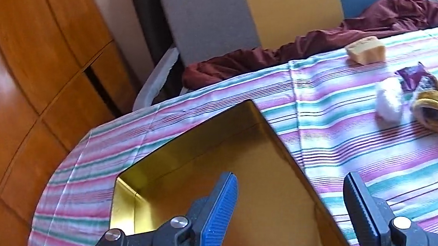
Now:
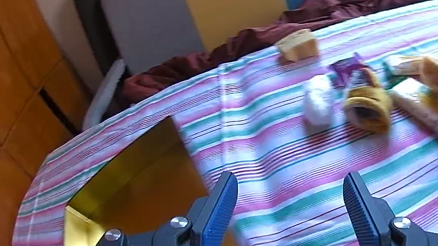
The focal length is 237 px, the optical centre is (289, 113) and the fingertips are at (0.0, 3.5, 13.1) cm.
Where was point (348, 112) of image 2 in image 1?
[416, 111]
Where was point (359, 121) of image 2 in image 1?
[425, 121]
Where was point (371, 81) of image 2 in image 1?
out of view
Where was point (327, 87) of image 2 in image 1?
[399, 89]
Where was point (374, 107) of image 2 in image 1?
out of view
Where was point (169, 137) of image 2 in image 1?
[243, 120]
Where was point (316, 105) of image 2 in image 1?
[390, 103]
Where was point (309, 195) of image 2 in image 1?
[382, 180]
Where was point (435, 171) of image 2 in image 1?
out of view
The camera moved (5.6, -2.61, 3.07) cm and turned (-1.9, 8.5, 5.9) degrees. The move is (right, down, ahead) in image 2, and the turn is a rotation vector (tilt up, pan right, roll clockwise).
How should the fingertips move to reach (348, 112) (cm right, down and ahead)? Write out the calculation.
In image 1: (416, 111)
Lens distortion: too large to triangulate
Estimated depth ≈ 27.6 cm
Right of the camera ≈ 7.0 cm
Down from the camera ≈ -0.2 cm
Offset = (right, down, depth) − fingertips = (7.0, -0.2, 27.6) − (0.0, 3.5, 13.1) = (7.0, -3.7, 14.5) cm
Between the fingers? no
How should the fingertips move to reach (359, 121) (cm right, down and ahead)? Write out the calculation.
In image 1: (425, 121)
Lens distortion: too large to triangulate
Estimated depth ≈ 27.6 cm
Right of the camera ≈ 8.4 cm
Down from the camera ≈ 1.0 cm
Offset = (right, down, depth) − fingertips = (8.4, 1.0, 27.6) − (0.0, 3.5, 13.1) = (8.4, -2.5, 14.5) cm
Between the fingers? no
